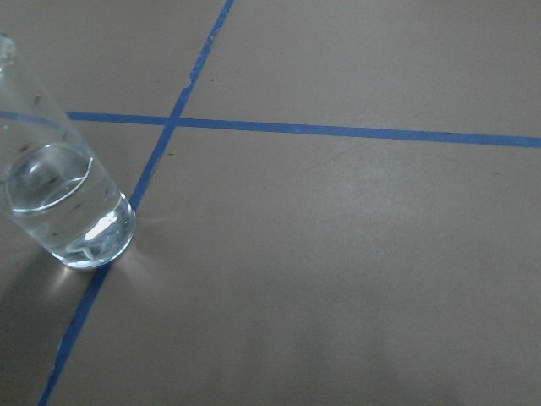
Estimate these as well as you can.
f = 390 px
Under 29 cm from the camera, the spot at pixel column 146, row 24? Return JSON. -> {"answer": false}
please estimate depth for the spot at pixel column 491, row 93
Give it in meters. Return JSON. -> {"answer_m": 0.324}
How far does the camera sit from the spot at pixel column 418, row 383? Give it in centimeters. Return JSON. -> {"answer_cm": 20.8}
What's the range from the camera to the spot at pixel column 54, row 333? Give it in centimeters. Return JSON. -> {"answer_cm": 24.5}
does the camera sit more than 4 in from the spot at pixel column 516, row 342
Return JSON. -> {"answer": true}
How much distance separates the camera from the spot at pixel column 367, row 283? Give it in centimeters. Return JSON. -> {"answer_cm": 24.3}
